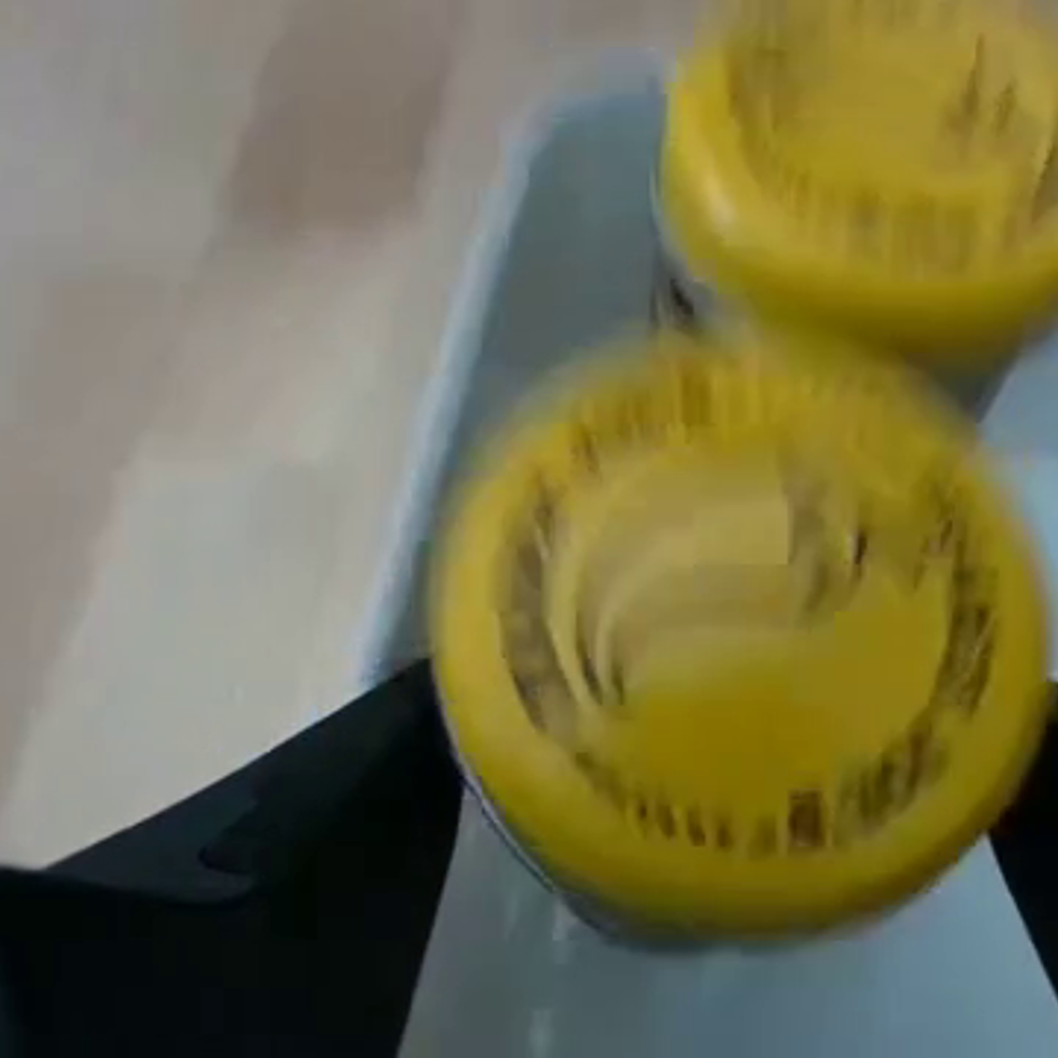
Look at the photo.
Edge to edge, the yellow-capped spice jar near column 739, row 598 spans 1.8 in.
The camera sees the yellow-capped spice jar near column 739, row 598 at a depth of 2.8 in.
